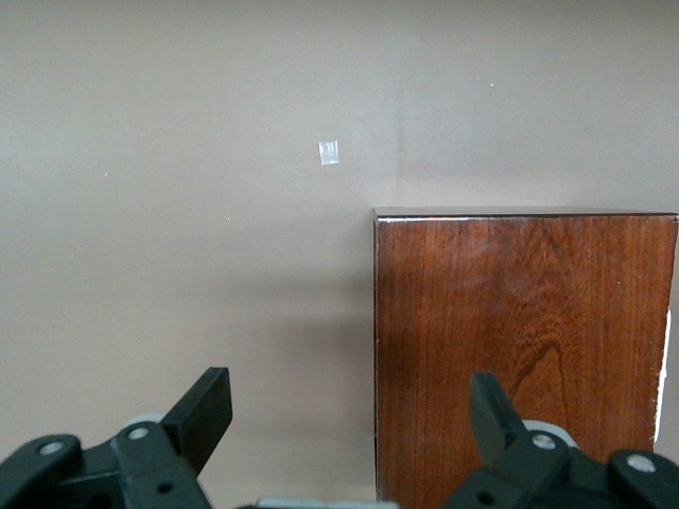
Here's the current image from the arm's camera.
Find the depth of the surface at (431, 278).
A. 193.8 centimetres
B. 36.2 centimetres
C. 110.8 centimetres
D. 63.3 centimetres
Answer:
B. 36.2 centimetres
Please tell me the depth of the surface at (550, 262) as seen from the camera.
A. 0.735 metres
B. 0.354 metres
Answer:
B. 0.354 metres
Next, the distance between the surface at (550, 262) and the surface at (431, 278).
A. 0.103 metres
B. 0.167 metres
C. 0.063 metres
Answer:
A. 0.103 metres
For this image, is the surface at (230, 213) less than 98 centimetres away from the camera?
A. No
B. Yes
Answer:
B. Yes
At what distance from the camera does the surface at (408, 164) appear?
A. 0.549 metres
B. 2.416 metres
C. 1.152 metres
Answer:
A. 0.549 metres
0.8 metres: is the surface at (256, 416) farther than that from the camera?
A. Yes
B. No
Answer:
B. No
